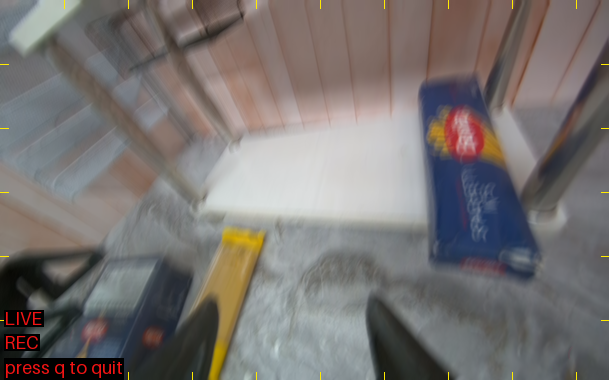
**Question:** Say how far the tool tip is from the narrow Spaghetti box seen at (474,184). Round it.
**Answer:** 21cm.

